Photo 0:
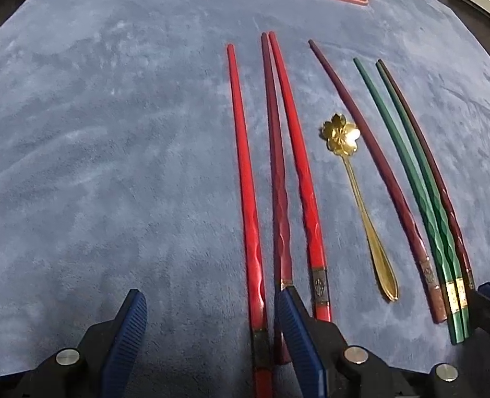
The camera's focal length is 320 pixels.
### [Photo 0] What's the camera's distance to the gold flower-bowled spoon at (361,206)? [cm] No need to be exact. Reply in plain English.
The gold flower-bowled spoon at (361,206) sits about 18 cm away.

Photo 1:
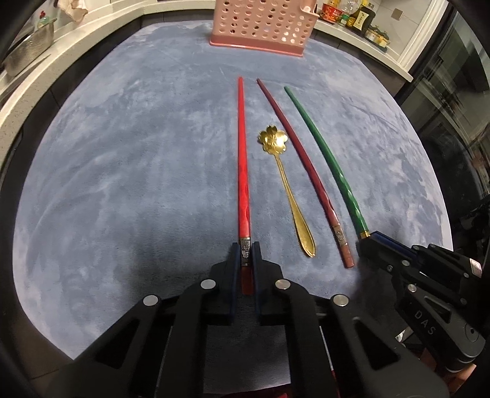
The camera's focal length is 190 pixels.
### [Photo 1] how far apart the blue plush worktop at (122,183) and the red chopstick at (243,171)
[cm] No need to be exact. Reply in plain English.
~10 cm

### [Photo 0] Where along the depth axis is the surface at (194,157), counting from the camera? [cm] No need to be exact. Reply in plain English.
I'd say 18 cm.

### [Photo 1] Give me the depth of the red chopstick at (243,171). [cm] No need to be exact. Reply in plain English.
It's 15 cm away.

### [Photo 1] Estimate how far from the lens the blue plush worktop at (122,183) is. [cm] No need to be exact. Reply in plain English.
13 cm from the camera.

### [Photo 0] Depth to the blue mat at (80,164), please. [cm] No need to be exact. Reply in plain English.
It's roughly 16 cm from the lens.

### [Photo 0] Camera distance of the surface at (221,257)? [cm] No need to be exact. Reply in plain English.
About 15 cm from the camera.

